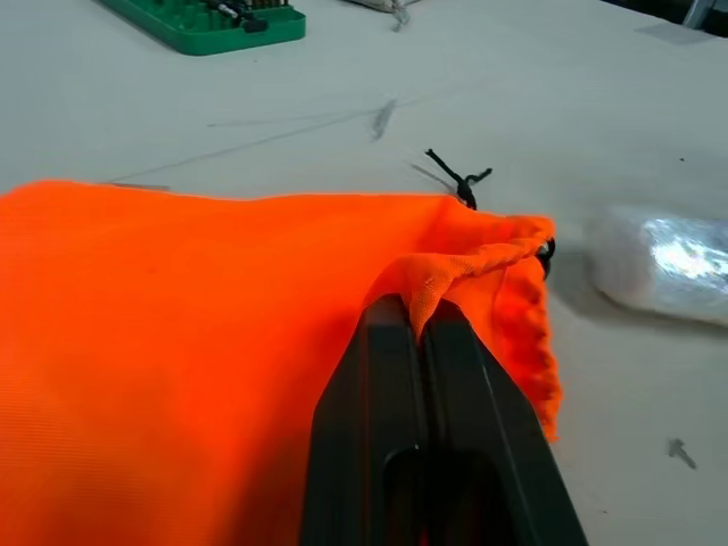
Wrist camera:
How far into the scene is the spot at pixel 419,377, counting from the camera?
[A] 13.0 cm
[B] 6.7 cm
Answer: [B] 6.7 cm
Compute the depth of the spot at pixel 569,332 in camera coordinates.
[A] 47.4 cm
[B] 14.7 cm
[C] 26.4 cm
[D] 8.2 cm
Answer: [B] 14.7 cm
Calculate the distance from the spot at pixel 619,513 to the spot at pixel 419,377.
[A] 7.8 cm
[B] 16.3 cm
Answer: [A] 7.8 cm
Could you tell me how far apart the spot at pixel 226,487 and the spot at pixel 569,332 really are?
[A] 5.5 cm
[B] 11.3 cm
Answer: [B] 11.3 cm
